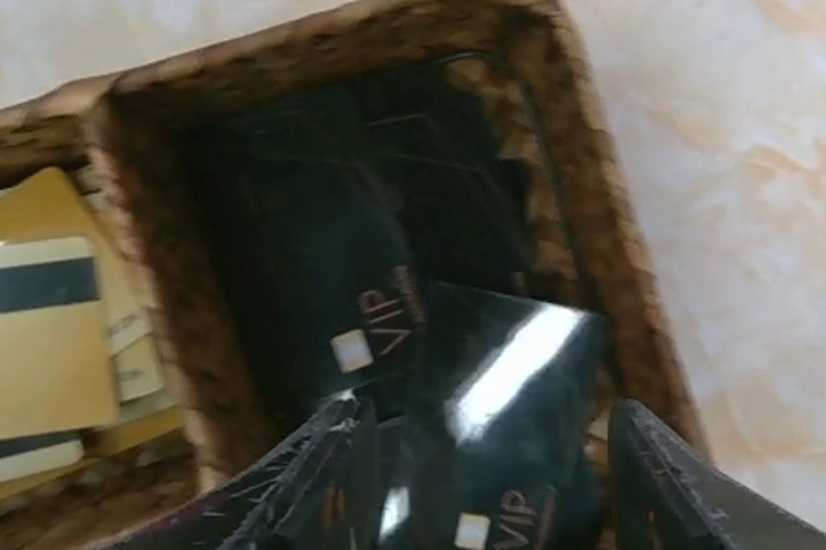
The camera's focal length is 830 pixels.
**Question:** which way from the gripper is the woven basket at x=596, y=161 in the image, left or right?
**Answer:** right

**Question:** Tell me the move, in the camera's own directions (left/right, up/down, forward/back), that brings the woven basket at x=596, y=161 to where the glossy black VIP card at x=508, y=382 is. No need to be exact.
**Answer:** 0.02 meters to the left, then 0.06 meters down, then 0.05 meters forward

